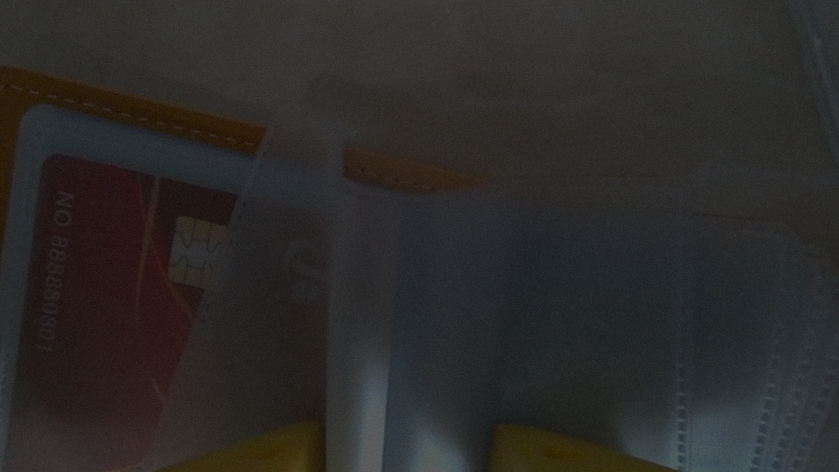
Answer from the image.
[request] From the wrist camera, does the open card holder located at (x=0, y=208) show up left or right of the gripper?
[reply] left
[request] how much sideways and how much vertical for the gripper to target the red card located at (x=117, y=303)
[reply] 0.050 m to the left, 0.023 m up
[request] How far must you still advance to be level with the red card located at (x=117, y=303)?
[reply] 0.009 m
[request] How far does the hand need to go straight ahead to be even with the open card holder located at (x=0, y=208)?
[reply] 0.018 m
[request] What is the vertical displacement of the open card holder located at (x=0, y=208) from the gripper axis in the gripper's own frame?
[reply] 0.037 m up
